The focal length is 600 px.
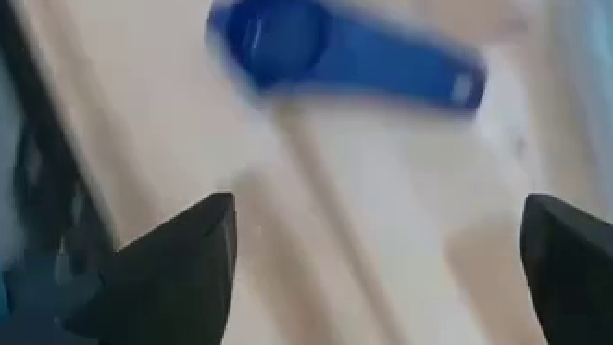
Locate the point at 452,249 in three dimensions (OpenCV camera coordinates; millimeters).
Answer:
(68, 35, 285)

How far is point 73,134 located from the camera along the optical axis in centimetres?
31.4

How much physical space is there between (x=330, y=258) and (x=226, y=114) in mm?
87

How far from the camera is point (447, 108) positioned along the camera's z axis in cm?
28.7

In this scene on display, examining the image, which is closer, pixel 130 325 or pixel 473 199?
pixel 130 325

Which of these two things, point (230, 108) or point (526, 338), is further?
point (230, 108)

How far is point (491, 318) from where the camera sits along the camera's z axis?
0.281 m

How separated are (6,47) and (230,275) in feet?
0.901

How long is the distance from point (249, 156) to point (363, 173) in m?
0.057

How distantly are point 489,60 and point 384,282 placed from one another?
11.7 centimetres

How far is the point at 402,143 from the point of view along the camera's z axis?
0.290m

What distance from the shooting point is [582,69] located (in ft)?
0.921

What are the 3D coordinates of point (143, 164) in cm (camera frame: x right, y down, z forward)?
(-8.1, -0.5, 30.7)

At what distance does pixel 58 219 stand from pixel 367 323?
0.158 m

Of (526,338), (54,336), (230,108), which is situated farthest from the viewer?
(230,108)

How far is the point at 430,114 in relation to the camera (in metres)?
0.289

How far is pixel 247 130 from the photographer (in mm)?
301

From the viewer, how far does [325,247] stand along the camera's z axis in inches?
11.52

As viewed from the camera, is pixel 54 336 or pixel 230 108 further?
pixel 230 108

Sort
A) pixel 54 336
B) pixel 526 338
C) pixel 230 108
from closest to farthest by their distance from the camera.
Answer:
pixel 54 336, pixel 526 338, pixel 230 108

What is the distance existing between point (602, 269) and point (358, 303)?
0.702 feet

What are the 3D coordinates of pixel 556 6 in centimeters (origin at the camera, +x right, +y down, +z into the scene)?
(12.1, -8.0, 28.4)

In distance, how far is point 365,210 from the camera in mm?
291
